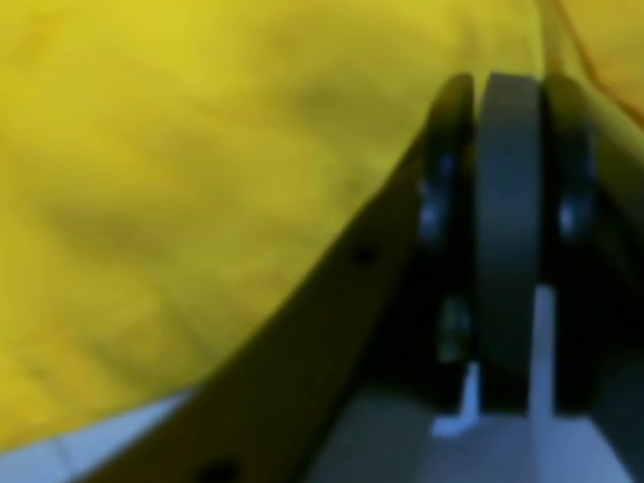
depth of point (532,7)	12.8 centimeters
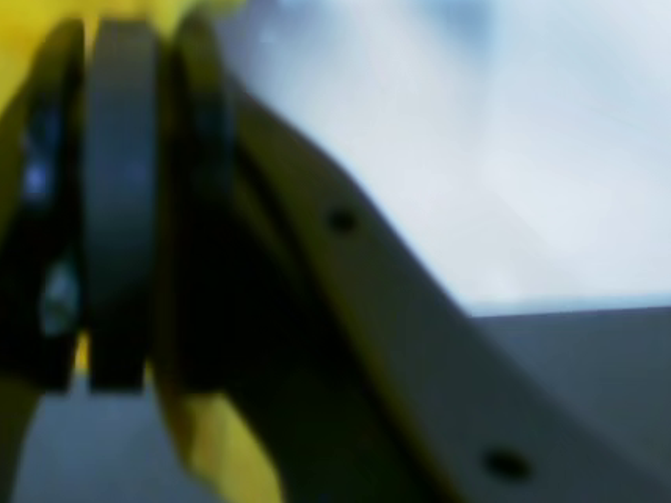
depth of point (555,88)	17.7 centimeters
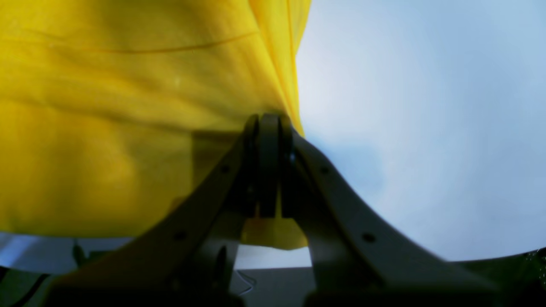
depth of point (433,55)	11.5 centimeters
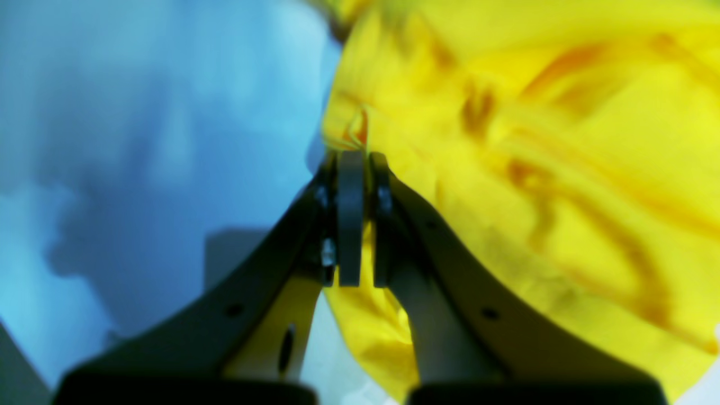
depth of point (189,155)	15.3 centimeters
